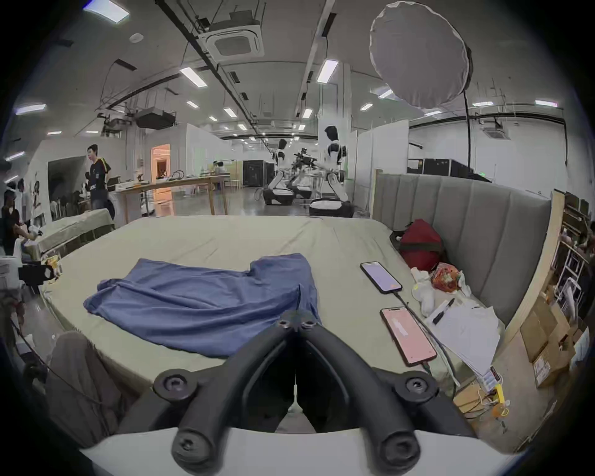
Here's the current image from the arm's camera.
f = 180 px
Between the spot at 256,151 and the spot at 332,154, the one more in the foreground is the spot at 332,154.
As the crow flies, the spot at 332,154 to the spot at 302,204 is 1.82 m.
Along the viewing axis, the spot at 302,204 lies beyond the spot at 370,246 by 3.31 m.
Along the camera's viewing axis, the spot at 291,225 is 1.02 m out.
